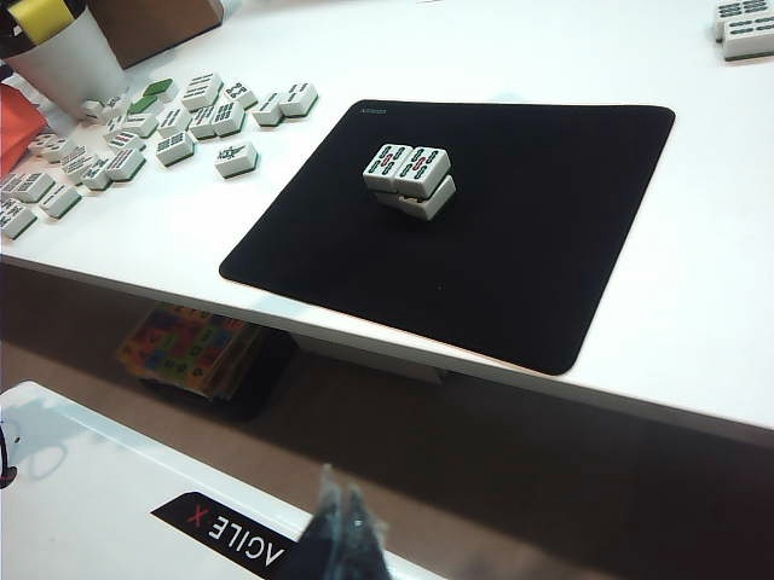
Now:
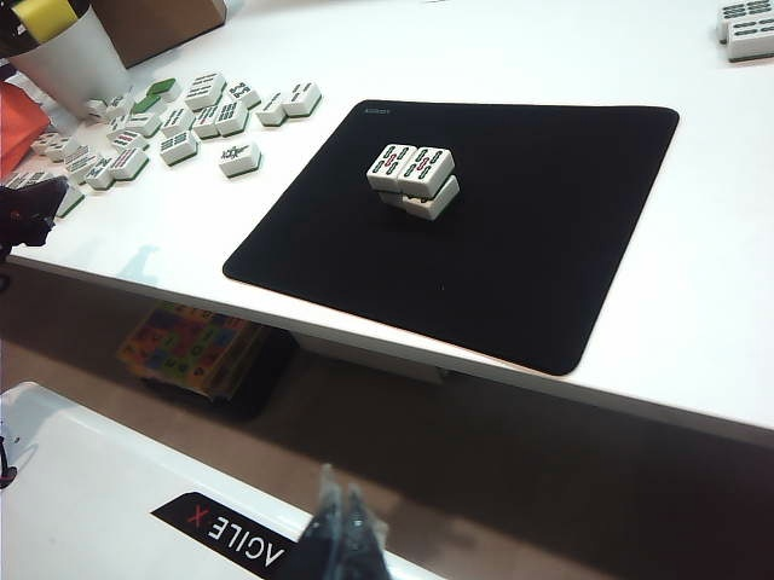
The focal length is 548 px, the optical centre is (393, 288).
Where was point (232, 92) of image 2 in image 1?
[229, 92]
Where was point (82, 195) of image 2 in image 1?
[79, 195]
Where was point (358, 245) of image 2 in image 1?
[355, 245]
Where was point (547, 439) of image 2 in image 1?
[546, 437]
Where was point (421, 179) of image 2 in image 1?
[417, 179]
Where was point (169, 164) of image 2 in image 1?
[166, 165]
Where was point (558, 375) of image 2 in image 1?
[554, 374]
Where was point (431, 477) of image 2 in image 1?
[430, 476]
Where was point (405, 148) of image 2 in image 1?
[401, 147]
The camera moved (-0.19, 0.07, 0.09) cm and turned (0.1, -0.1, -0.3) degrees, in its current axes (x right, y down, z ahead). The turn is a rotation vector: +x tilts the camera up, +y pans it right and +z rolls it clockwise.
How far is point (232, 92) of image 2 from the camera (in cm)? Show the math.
Same point in image 1: (229, 92)
Lens distortion: small
Corrected for the turn = (229, 92) rotated by (-0.1, 0.1, 0.3) degrees = (231, 92)
Parallax in x = 231 - 232 = -1 px, too small to triangulate
Estimated depth ~ 77.4 cm
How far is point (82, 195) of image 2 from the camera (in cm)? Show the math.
Same point in image 1: (79, 195)
Lens distortion: small
Corrected for the turn = (79, 195) rotated by (-0.1, 0.1, 0.3) degrees = (81, 194)
Parallax in x = 81 - 82 = -1 px, too small to triangulate
Estimated depth ~ 76.9 cm
